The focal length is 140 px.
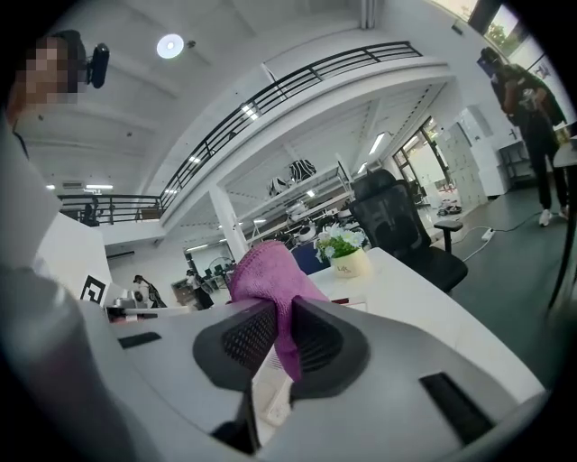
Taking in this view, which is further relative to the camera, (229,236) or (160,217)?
(160,217)

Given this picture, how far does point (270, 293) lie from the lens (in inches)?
3.73

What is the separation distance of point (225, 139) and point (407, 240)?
11.342 ft

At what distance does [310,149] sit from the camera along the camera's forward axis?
9.539ft

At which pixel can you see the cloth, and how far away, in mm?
(263, 273), 103 mm

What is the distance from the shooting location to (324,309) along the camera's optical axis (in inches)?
3.00

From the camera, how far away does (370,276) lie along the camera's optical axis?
36.1cm

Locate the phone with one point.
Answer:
(270, 390)

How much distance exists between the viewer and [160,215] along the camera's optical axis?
3279mm

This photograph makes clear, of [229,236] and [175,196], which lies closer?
[229,236]

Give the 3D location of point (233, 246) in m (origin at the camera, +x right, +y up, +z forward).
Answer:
(-0.950, -0.311, 2.297)

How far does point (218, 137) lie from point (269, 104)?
1312 mm

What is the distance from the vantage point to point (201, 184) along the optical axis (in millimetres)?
2399

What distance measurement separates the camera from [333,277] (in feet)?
1.63

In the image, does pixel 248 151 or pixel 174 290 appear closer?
pixel 248 151

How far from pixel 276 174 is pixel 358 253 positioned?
3.55 m

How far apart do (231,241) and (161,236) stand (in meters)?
2.73

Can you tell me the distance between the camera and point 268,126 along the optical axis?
5.974ft

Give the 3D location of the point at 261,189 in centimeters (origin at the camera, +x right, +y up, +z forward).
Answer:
(-76.6, 123.1, 403.9)
